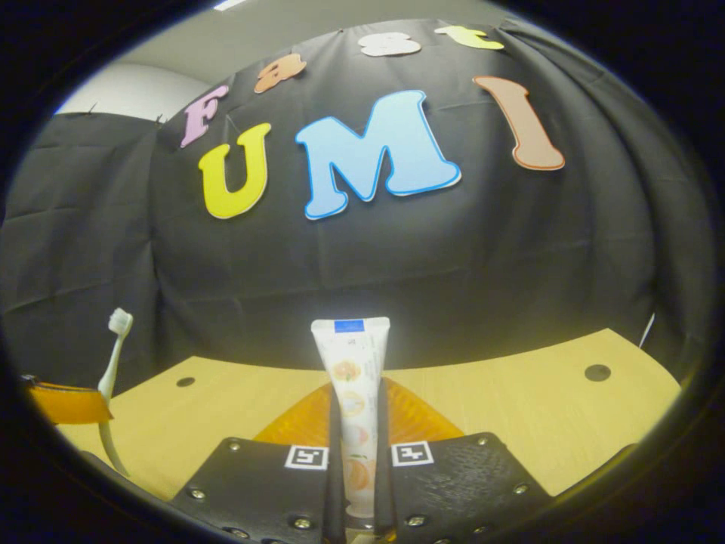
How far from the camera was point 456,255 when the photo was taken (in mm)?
412

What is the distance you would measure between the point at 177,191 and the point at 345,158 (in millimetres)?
688

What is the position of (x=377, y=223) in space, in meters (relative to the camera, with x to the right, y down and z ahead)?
(0.030, -0.106, 0.454)

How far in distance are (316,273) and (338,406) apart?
0.423m

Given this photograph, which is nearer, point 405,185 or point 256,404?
point 256,404

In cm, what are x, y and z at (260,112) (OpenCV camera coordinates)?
(-30.0, -54.9, 53.2)

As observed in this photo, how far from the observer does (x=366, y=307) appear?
1.575ft

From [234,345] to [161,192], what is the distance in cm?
78.0

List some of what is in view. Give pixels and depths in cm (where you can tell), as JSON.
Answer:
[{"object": "toothpaste tube", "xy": [355, 378], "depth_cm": 11.7}, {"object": "toothbrush", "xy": [115, 355]}]

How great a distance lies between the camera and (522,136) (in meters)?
0.322

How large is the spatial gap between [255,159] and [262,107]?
0.226 meters

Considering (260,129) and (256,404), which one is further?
(260,129)

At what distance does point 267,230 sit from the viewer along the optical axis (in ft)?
1.798

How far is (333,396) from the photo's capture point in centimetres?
11.1

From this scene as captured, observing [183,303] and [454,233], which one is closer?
[454,233]

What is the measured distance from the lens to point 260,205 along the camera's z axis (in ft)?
1.805

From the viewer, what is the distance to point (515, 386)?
0.266 meters

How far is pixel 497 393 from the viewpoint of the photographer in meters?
0.265
